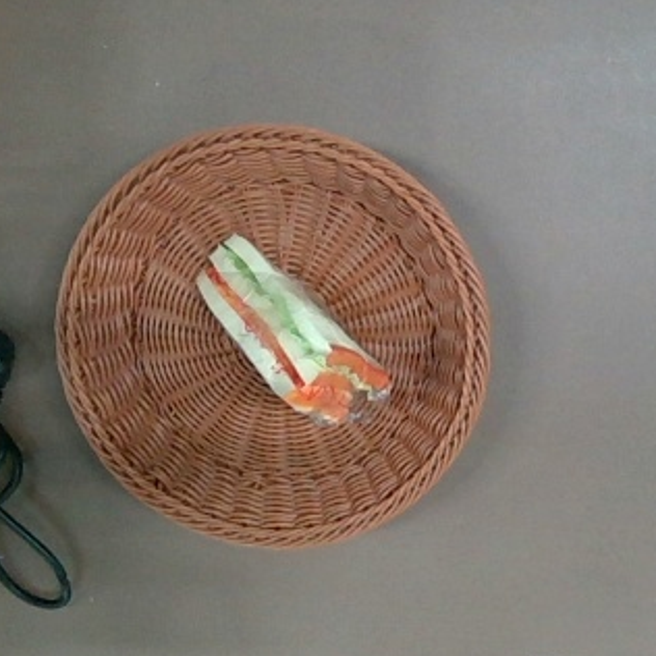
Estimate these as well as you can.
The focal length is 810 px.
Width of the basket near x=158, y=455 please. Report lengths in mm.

About 294mm, judging by the image.

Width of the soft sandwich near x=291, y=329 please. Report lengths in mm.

About 55mm, judging by the image.

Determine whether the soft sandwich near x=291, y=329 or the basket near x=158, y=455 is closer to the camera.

The nearer one is the soft sandwich.

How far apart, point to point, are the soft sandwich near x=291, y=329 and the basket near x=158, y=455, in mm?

That's roughly 164mm.

